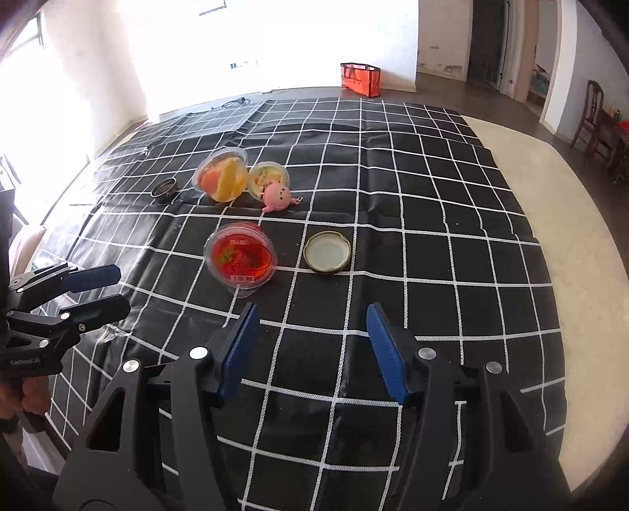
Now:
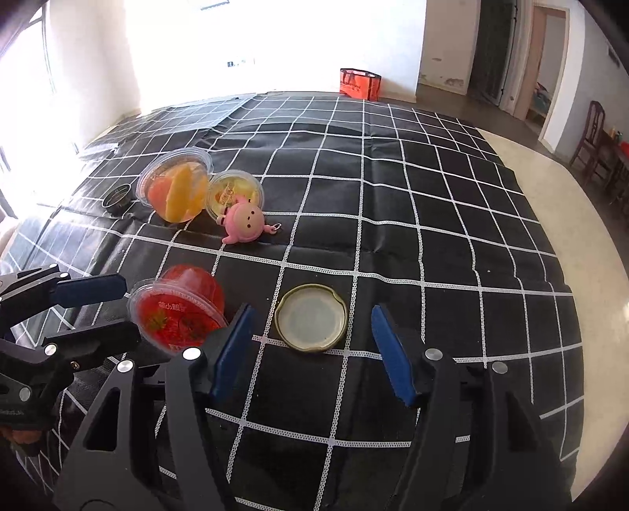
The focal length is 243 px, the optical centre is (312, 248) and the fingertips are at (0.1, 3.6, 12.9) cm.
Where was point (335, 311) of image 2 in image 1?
[343, 246]
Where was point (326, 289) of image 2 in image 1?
[336, 234]
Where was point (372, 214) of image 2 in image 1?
[367, 187]
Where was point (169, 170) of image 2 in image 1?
[218, 163]
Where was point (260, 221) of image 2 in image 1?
[288, 195]
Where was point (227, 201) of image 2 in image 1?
[263, 183]
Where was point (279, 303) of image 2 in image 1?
[306, 244]
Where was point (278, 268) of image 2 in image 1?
[303, 225]
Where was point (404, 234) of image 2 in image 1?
[390, 199]
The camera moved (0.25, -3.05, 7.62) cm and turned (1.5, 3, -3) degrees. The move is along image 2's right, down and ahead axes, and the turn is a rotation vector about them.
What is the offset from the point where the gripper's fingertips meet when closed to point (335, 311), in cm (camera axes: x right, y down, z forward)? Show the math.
In image 1: (343, 246)
Lens distortion: small
Without the rotation = (343, 246) rotated by (-1.5, -3, 3) degrees = (330, 254)
Parallax in y = 254 − 311 = -57 px
Pixels from centre = 254 − 248 = 6 px
Depth = (focal length × move down − pixels from centre × move ahead) / parallax = (243 × (-3.05) − 6 × 7.62) / (-57) = (-741.15 − 45.72) / (-57) = -786.87 / (-57) = 13.8 cm
Right of the camera ≈ 1.4 cm
Down from the camera ≈ 3.7 cm
Offset = (right, down, depth) − fingertips = (1.4, 3.7, 13.8) − (0.1, 3.6, 12.9) = (1.3, 0.1, 0.9) cm
Is that point where the fingertips would close? maybe
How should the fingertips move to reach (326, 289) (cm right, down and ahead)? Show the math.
In image 1: (336, 234)
Lens distortion: small
Without the rotation = (336, 234) rotated by (-1.5, -3, 3) degrees = (324, 241)
Parallax in y = 241 − 289 = -48 px
Pixels from centre = 241 − 248 = -7 px
Depth = (focal length × move down − pixels from centre × move ahead) / parallax = (243 × (-3.05) − (-7) × 7.62) / (-48) = (-741.15 − (-53.34)) / (-48) = -687.81 / (-48) = 14.3 cm
Right of the camera = (x − centre x) × depth / focal length = (326 − 312) × 14.3 / 243 = 0.8 cm
Down from the camera = (y − centre y) × depth / focal length = (289 − 248) × 14.3 / 243 = 2.4 cm
Offset = (right, down, depth) − fingertips = (0.8, 2.4, 14.3) − (0.1, 3.6, 12.9) = (0.7, -1.2, 1.4) cm
Is that point where the fingertips would close? no
